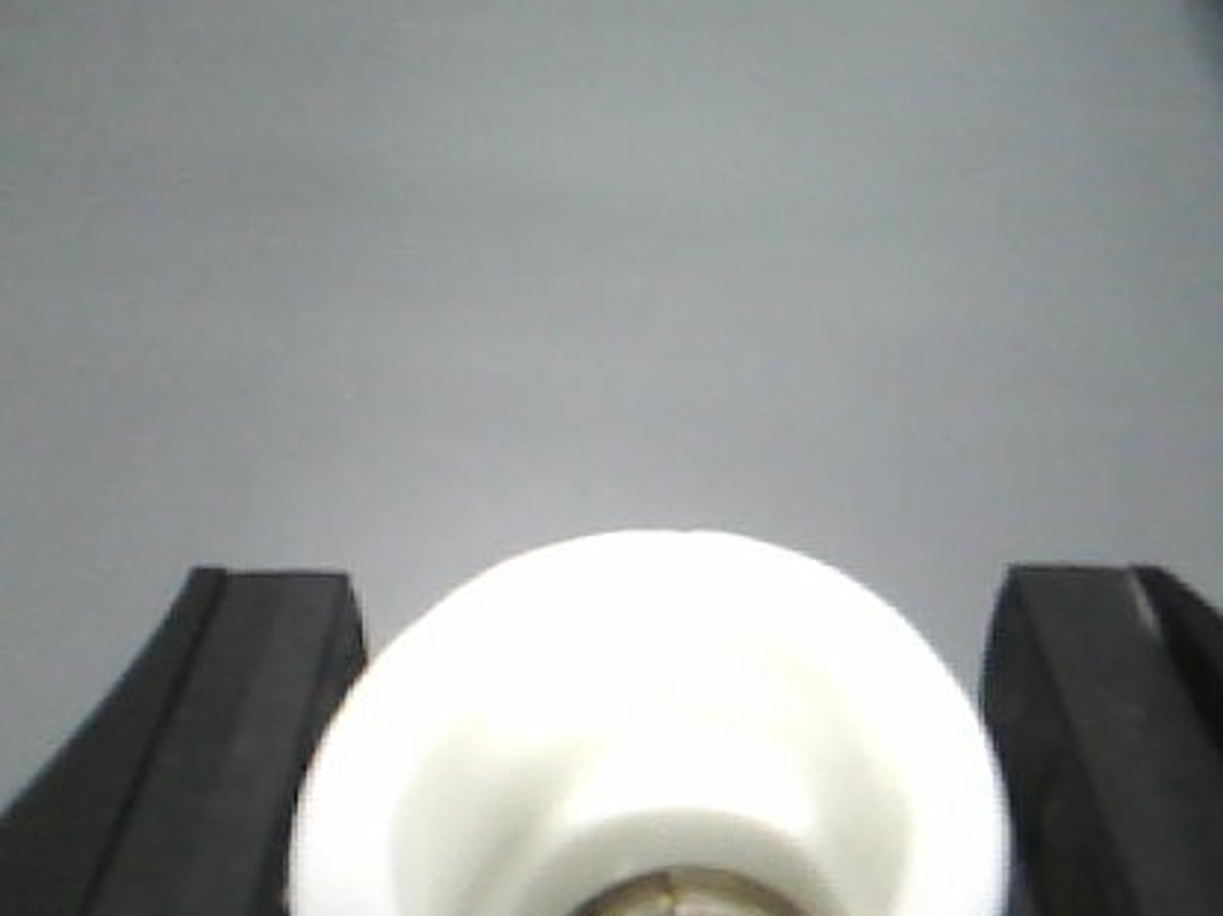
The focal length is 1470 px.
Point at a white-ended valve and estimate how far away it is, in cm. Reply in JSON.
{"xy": [664, 781], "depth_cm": 11.9}
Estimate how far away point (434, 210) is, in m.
1.685
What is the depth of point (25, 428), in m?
1.420
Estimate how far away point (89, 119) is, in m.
1.750
